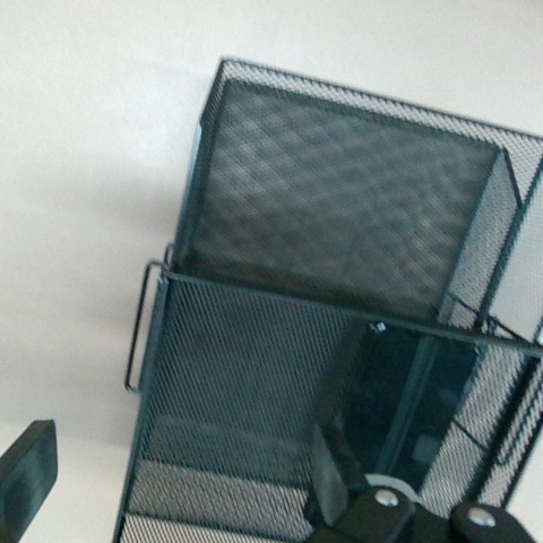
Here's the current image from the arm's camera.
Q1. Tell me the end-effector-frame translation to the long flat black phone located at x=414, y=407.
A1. Go 5.5 inches to the right, 1.6 inches down and 4.4 inches forward.

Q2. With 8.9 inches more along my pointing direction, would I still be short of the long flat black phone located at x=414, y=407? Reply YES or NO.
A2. NO

